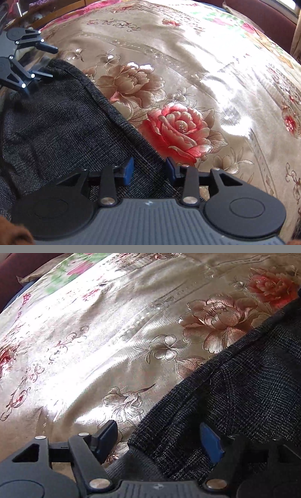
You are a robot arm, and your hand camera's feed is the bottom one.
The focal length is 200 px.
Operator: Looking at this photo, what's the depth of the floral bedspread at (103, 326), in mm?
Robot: 304
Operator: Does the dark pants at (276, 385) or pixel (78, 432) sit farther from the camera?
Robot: pixel (78, 432)
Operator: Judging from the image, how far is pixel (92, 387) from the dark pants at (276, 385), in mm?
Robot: 196
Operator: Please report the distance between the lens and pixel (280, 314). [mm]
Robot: 205
